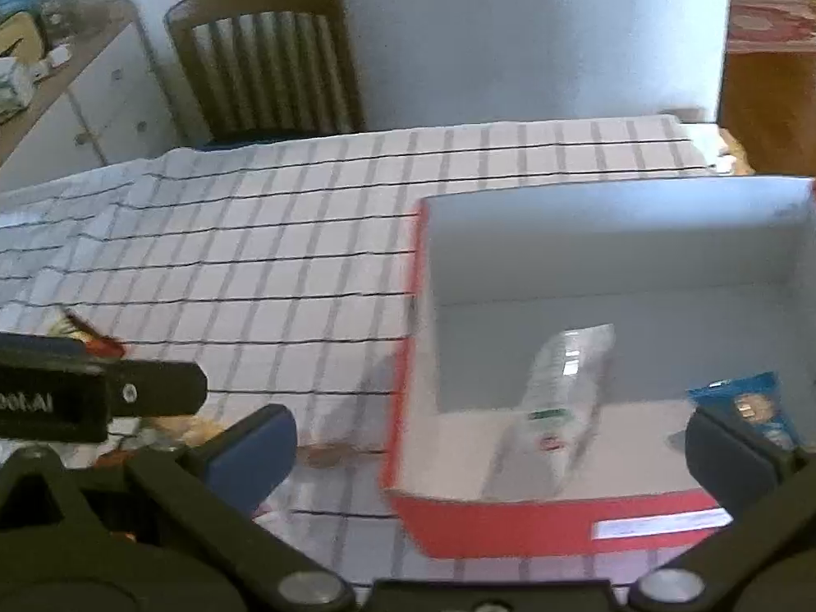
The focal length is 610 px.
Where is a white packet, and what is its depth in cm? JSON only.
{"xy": [545, 441], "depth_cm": 32.9}
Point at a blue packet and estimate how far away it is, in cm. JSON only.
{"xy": [754, 397], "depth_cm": 36.0}
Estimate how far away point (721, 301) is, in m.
0.454
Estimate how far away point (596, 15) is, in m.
1.189
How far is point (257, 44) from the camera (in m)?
1.184
